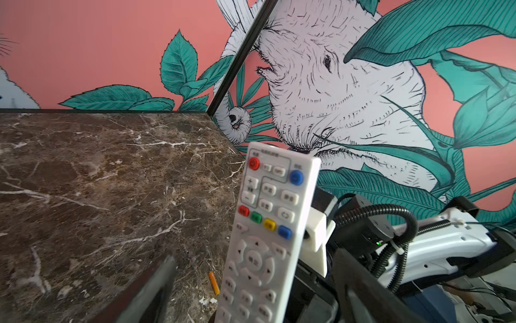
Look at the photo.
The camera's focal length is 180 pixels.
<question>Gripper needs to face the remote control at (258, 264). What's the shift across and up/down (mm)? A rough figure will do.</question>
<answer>5 mm right; 19 mm down</answer>
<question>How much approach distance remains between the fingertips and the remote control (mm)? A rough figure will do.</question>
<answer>11 mm</answer>
